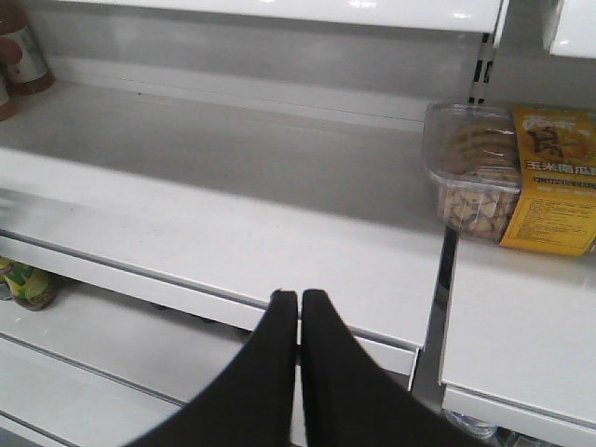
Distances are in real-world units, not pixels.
**Question:** Straight-line distance, point 548,155 to point 393,282? Tell me briefly.
**Answer:** About 183 mm.

**Question:** Straight-line distance, point 11,161 to point 467,106? Tell me briefly.
**Answer:** About 612 mm.

**Question:** Straight-line distance, point 322,193 to point 69,169? Tell me briefly.
**Answer:** About 352 mm.

**Question:** Depth of point 467,106 from the viewer? Tell me briefly.
**Answer:** 518 mm, roughly.

